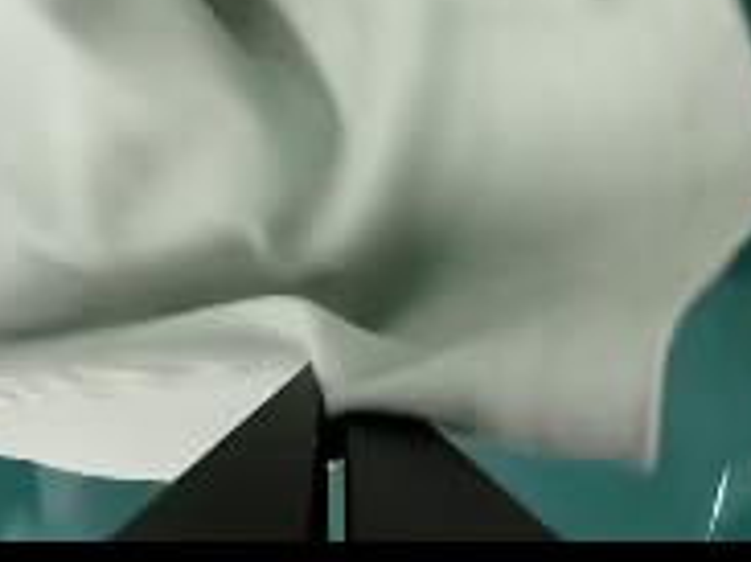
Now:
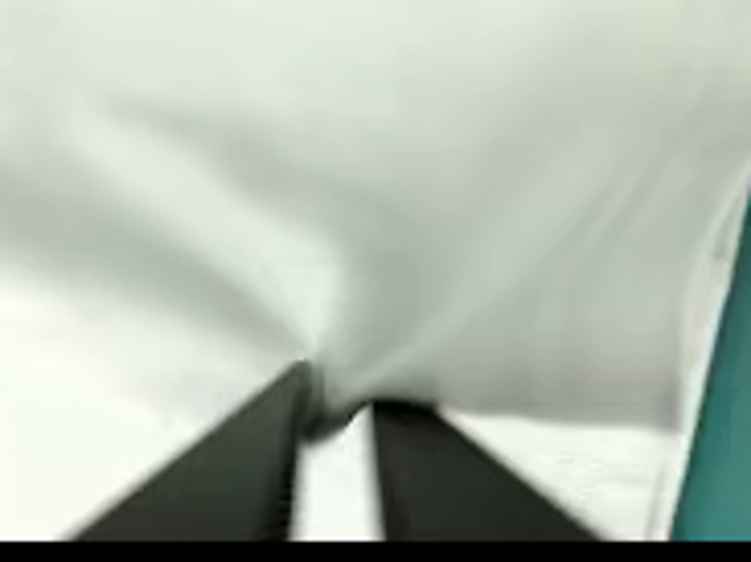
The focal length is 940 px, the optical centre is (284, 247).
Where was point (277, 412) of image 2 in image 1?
on the gripper
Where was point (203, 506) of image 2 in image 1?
on the gripper
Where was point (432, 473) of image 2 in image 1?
on the gripper
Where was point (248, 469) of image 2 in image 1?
on the gripper
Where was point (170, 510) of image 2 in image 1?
on the gripper
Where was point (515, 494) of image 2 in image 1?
on the gripper
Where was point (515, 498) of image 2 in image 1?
on the gripper
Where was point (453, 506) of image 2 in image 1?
on the gripper
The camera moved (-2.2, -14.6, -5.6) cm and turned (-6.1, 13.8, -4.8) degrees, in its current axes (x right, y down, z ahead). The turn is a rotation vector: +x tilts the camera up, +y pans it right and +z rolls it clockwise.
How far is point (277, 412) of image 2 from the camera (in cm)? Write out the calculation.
Same point in image 1: it moves with the camera, so can't triangulate
Depth ~ 14.1 cm
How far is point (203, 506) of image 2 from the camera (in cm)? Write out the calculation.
Same point in image 1: it moves with the camera, so can't triangulate
Depth ~ 11.1 cm
